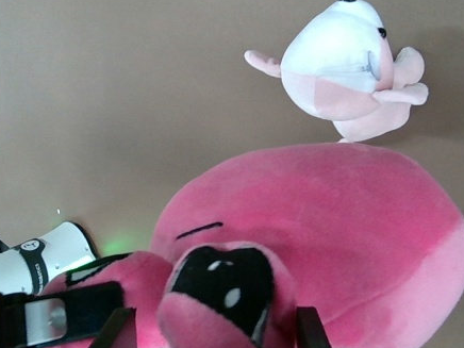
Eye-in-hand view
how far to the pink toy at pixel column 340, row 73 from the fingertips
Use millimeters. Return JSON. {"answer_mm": 255}
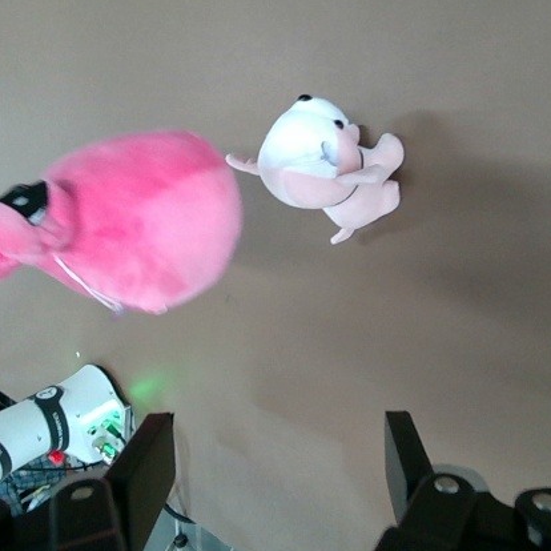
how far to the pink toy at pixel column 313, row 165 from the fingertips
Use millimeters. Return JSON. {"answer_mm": 351}
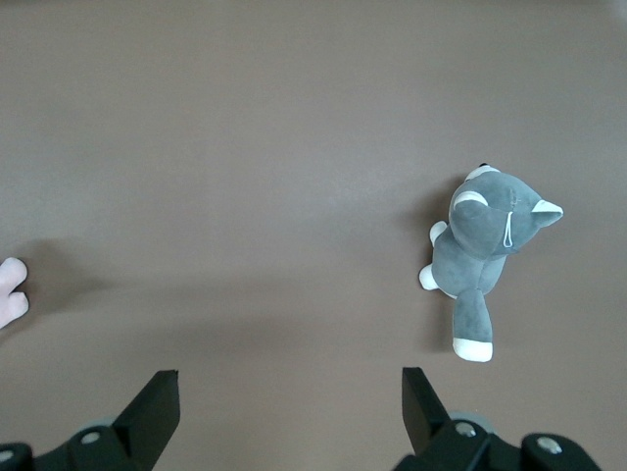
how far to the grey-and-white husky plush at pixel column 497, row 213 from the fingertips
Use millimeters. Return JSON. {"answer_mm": 402}
